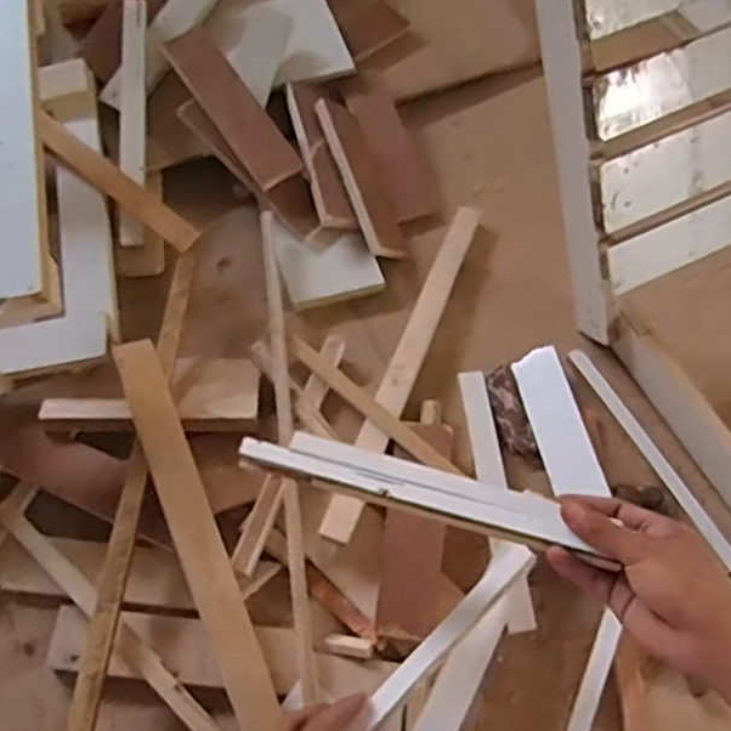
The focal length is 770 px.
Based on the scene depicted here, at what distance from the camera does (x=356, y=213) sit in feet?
2.741

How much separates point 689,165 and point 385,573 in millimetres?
462

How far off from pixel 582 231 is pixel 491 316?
0.134 m

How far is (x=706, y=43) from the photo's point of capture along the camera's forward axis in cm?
67.5

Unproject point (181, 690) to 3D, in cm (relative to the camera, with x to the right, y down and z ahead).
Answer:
(-14.9, 26.3, 61.0)

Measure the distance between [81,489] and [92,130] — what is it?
0.399 metres

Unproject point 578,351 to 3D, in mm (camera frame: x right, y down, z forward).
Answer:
(217, -14, 784)

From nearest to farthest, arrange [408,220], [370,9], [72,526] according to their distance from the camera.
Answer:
1. [72,526]
2. [408,220]
3. [370,9]

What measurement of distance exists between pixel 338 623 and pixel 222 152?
504mm

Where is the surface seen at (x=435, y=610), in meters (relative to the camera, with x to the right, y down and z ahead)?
(0.060, 0.210, 0.651)

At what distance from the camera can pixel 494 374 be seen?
775 millimetres

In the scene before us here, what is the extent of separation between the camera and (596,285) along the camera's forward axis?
0.756 m

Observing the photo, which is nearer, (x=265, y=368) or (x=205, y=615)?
(x=205, y=615)

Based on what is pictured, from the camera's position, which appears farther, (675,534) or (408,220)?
(408,220)

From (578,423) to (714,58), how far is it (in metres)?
0.341

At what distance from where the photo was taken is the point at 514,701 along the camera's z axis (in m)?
0.639

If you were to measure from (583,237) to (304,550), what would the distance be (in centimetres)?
39.3

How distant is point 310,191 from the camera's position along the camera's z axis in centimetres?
83.9

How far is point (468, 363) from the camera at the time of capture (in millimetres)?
783

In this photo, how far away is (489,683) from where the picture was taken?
647 millimetres

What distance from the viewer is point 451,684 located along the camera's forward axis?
63.3cm

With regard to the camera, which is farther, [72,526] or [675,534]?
[72,526]

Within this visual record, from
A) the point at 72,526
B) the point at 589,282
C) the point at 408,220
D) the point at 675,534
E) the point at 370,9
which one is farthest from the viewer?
the point at 370,9
